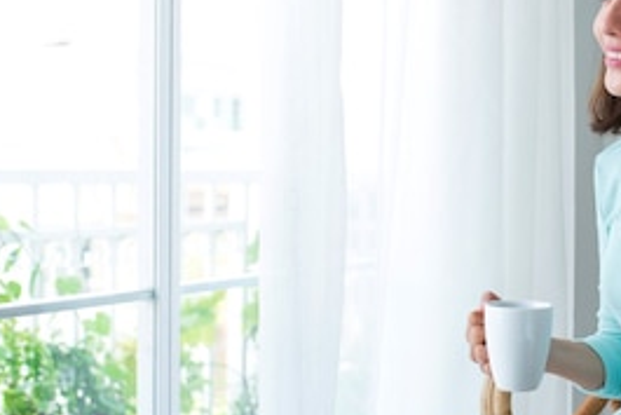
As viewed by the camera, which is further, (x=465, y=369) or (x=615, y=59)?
(x=465, y=369)

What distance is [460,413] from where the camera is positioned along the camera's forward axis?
2057 millimetres

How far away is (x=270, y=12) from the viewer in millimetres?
1739

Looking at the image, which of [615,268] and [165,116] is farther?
[165,116]

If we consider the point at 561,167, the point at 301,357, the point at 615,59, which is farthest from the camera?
the point at 561,167

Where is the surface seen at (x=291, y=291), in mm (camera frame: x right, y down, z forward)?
(-25, 118, 1755)

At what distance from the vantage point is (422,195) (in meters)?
1.99

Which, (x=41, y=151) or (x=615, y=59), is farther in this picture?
(x=41, y=151)

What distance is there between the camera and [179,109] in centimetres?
191

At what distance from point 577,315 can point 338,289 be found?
92cm

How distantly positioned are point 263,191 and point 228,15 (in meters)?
0.39

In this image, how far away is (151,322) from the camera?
1.96m

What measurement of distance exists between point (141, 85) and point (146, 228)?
0.71ft

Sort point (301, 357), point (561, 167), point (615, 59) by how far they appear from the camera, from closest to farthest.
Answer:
point (615, 59)
point (301, 357)
point (561, 167)

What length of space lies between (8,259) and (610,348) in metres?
0.86

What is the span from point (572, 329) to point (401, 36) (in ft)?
2.37

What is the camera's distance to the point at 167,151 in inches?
74.9

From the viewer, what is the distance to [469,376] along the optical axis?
2.06m

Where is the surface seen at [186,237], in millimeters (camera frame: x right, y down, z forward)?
(-197, 48, 2031)

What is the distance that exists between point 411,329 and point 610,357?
510mm

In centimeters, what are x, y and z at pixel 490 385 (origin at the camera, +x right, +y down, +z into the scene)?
(23, 22, 154)

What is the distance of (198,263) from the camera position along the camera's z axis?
81.3 inches

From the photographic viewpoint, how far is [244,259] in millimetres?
2133
